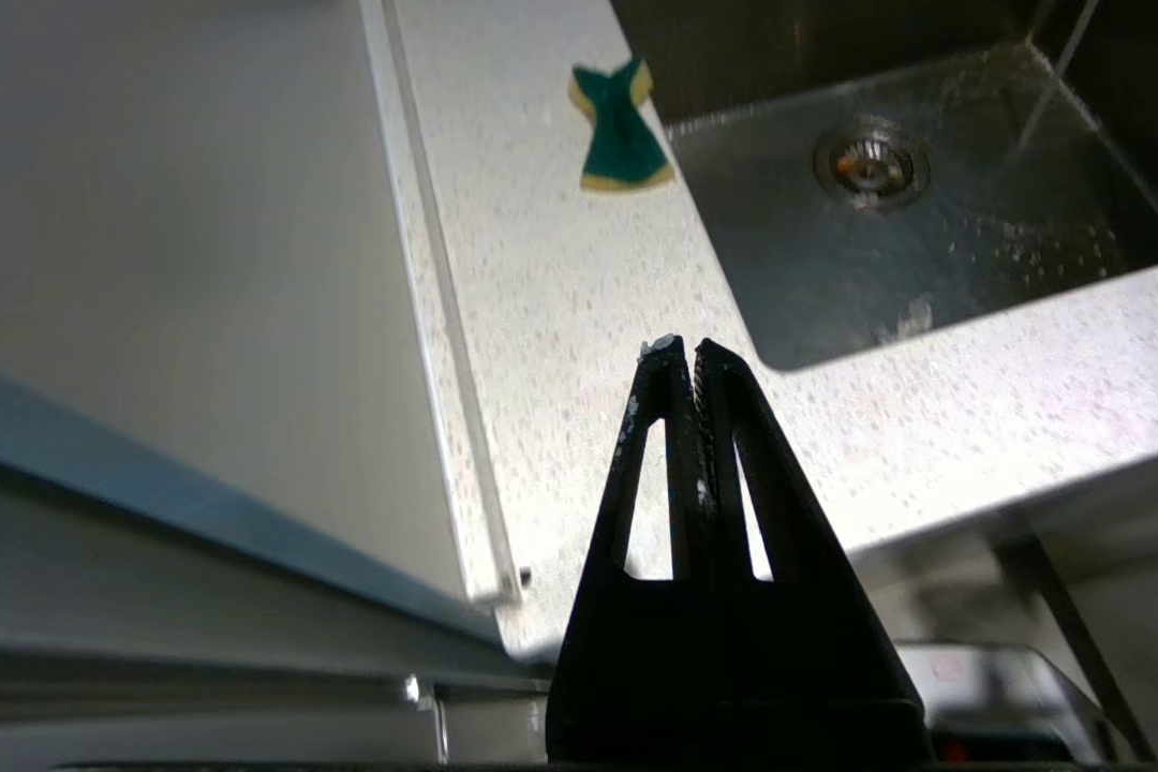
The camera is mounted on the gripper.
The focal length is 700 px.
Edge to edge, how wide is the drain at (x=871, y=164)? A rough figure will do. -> 0.11 m
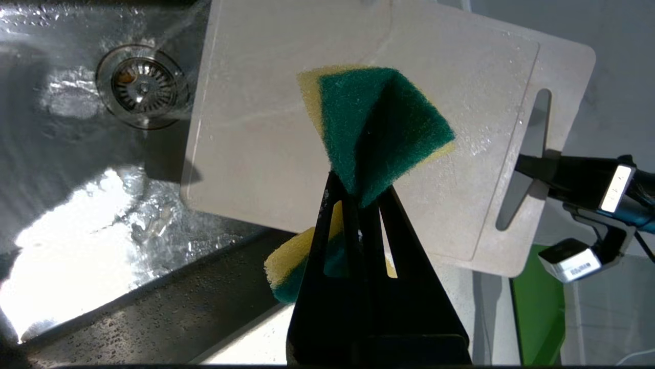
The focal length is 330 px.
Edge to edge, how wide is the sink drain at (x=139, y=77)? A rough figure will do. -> 0.11 m
